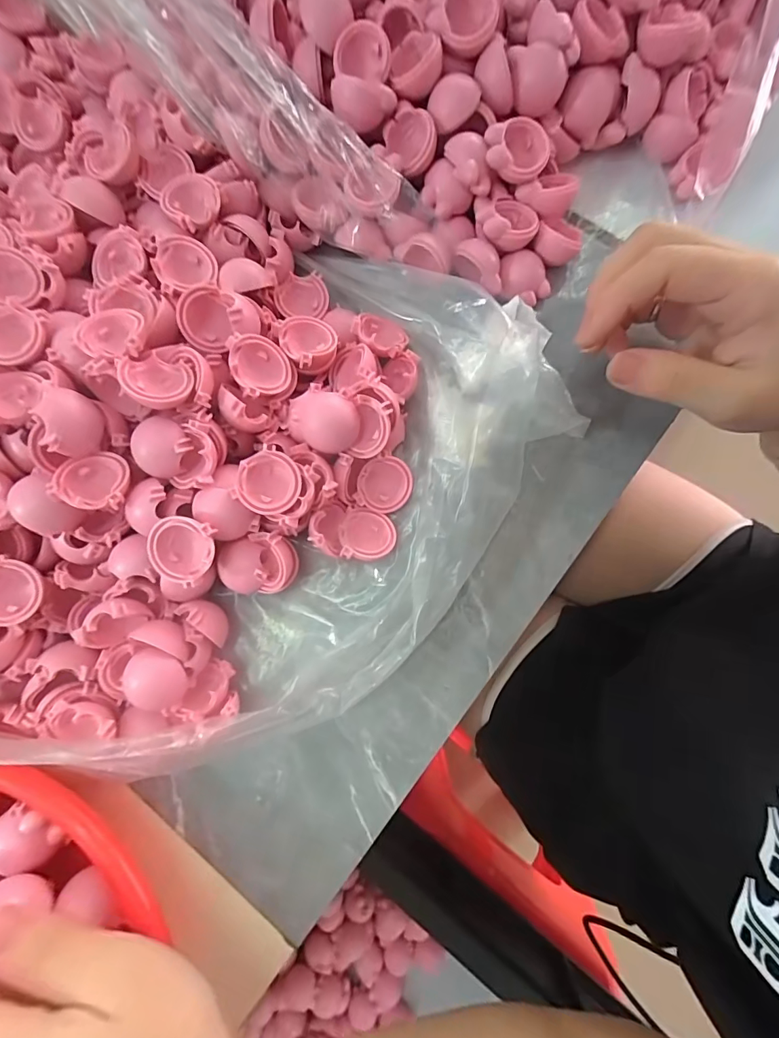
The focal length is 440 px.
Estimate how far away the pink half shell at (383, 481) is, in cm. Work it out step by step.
Endpoints: (387, 455), (387, 514)
True size ≈ 3.2 cm
Size in pixels = 514 − 455 = 59 px
Distance from the camera = focal length × true size / size in pixels = 440 × 3.2 / 59 = 23.9 cm
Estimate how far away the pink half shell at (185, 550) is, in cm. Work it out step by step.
Endpoints: (181, 516), (181, 585)
True size ≈ 3.2 cm
Size in pixels = 585 − 516 = 69 px
Distance from the camera = focal length × true size / size in pixels = 440 × 3.2 / 69 = 20.4 cm
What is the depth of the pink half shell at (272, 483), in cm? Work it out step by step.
Endpoints: (233, 483), (302, 483)
True size ≈ 3.3 cm
Size in pixels = 302 − 233 = 69 px
Distance from the camera = focal length × true size / size in pixels = 440 × 3.3 / 69 = 21.0 cm
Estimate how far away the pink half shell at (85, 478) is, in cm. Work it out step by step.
Endpoints: (49, 483), (130, 483)
True size ≈ 3.7 cm
Size in pixels = 130 − 49 = 81 px
Distance from the camera = focal length × true size / size in pixels = 440 × 3.7 / 81 = 20.1 cm
